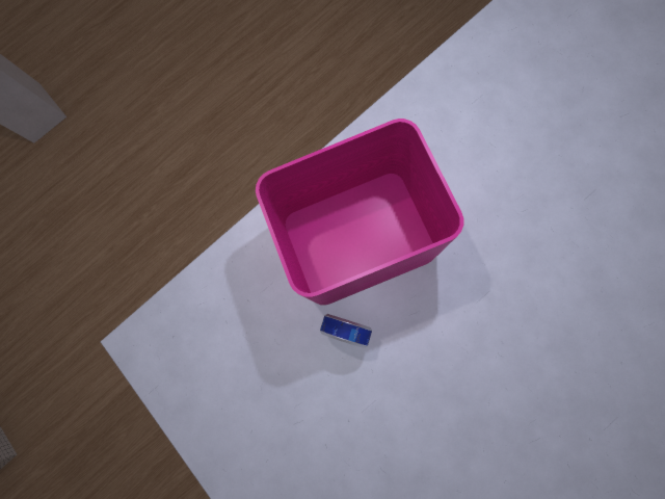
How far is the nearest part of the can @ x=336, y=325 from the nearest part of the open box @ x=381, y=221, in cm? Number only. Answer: 1.8
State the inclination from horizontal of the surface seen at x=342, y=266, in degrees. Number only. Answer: 0
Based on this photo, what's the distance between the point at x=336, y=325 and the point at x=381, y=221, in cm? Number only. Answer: 22.4
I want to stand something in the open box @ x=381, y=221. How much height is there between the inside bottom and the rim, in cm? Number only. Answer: 18.7
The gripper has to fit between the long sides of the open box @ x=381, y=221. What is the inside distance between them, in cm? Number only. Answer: 18.6
